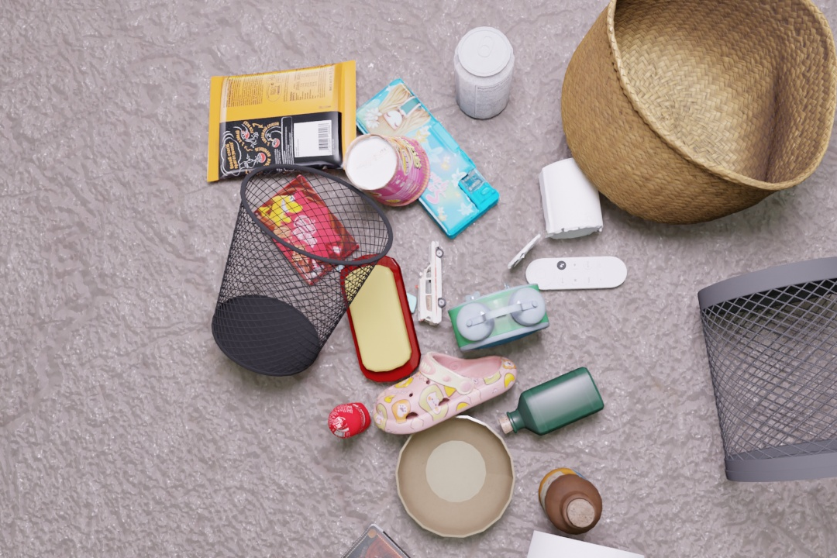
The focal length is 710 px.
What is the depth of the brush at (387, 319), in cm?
95.4
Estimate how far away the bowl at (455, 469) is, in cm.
92.6
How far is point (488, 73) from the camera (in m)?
0.918
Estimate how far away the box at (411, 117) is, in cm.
99.4
